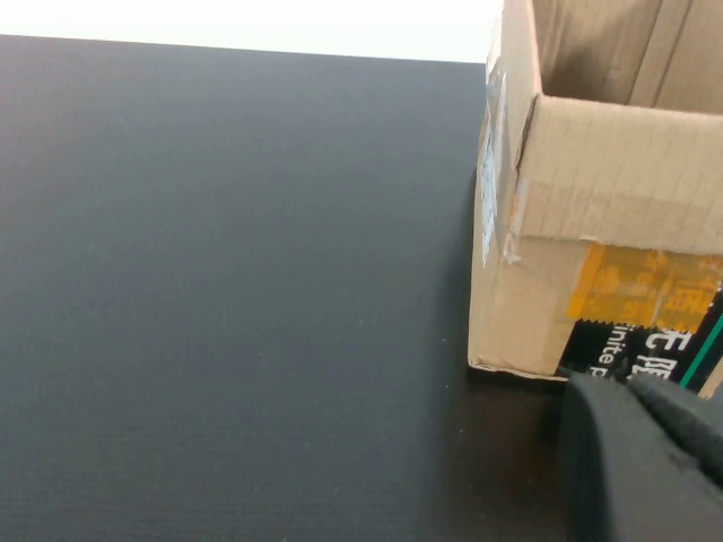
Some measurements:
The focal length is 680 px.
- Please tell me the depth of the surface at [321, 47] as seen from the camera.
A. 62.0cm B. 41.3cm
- A
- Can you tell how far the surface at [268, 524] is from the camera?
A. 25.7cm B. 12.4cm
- A
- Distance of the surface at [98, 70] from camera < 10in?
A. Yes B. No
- B
